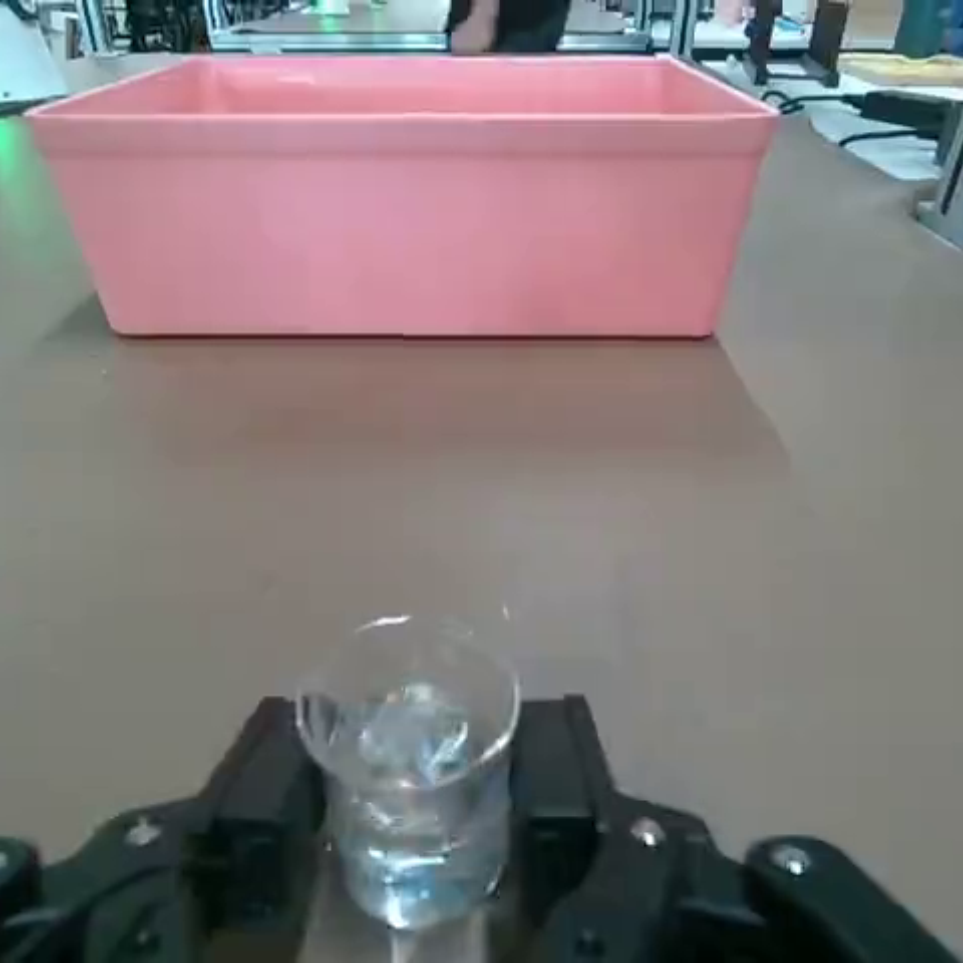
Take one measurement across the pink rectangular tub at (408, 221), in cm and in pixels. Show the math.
Real size ≈ 30.1 cm
Edges: (60, 194), (750, 197)
Size in the image = √((750 - 60)² + (197 - 194)²) = 690 px
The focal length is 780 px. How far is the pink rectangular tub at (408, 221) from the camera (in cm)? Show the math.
Distance = focal length · real size / size in the image = 780 · 30.1 / 690 = 34.0 cm
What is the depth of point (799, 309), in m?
0.419
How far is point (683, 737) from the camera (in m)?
0.188
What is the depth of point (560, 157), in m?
0.324
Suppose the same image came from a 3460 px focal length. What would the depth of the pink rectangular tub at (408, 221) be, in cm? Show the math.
Distance = focal length · real size / size in the image = 3460 · 30.1 / 690 = 150.9 cm
